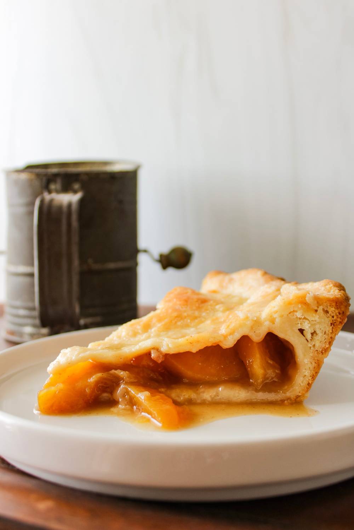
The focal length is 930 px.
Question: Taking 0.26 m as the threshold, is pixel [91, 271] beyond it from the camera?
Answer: Yes

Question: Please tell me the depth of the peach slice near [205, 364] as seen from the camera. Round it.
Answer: 0.41 m

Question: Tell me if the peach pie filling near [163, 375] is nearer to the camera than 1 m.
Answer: Yes

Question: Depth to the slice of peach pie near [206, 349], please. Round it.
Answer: 0.41 m

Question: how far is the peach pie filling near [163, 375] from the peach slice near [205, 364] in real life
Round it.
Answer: 0.02 m

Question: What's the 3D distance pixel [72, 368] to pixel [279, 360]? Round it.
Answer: 0.09 m

